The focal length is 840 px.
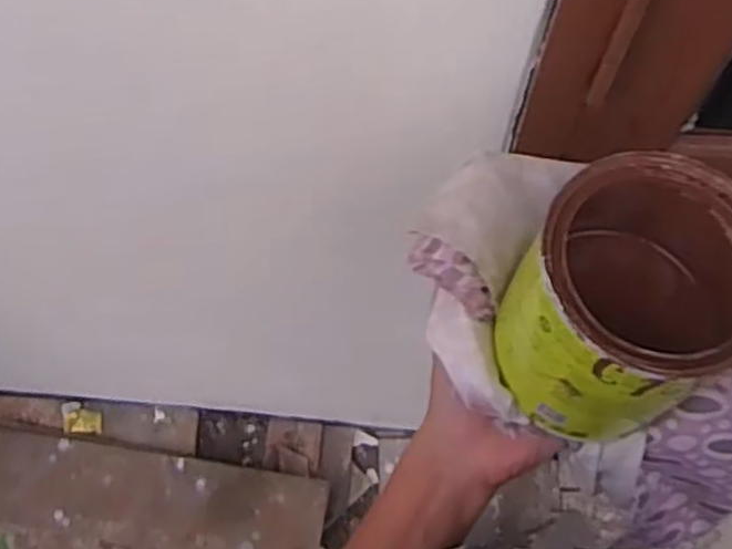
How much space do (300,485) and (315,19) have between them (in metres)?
0.835

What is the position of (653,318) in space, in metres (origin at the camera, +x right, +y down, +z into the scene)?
(0.145, 0.022, 0.431)

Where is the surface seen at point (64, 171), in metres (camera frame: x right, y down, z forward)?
(-0.511, -0.175, 1.391)

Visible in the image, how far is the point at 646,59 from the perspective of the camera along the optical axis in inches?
18.82

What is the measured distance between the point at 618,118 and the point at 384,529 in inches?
11.53

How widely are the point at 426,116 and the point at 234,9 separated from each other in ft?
1.354

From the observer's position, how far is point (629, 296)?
0.435 metres

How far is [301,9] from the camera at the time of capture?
152.1 centimetres

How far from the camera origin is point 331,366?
177.8 centimetres

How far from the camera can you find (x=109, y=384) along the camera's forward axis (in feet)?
5.060

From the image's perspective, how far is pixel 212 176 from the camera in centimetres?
155.7

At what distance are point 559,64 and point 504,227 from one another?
126 millimetres

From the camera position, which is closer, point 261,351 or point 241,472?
point 241,472

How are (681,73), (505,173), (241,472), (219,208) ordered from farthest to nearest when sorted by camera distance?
1. (219,208)
2. (241,472)
3. (681,73)
4. (505,173)

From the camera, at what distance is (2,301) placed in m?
1.369

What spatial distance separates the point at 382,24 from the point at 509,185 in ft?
3.910

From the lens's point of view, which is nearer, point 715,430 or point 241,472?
point 715,430

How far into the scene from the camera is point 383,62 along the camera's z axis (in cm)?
157.9

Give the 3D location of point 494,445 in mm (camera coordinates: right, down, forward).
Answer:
(69, 92, 455)

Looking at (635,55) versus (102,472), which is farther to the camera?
(102,472)

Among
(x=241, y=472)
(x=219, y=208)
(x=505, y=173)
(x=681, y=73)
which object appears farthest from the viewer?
(x=219, y=208)

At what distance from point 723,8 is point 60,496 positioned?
4.305 ft

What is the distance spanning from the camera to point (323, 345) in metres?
1.768
